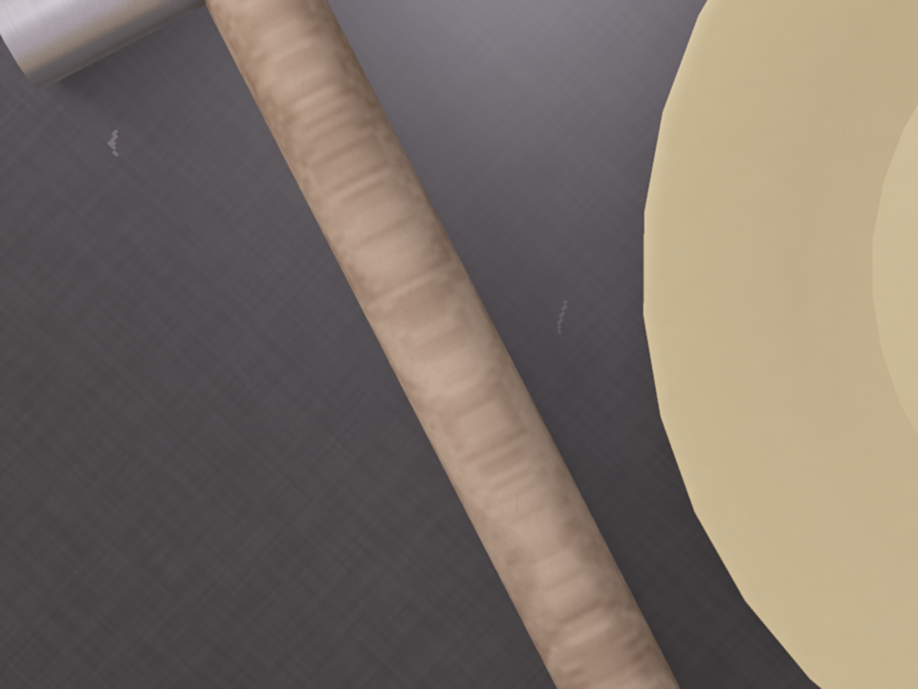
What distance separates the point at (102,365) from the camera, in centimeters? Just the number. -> 44.8
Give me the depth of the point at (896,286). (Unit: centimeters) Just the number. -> 44.4
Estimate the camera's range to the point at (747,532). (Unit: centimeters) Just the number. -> 42.8
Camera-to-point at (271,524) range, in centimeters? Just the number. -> 44.9
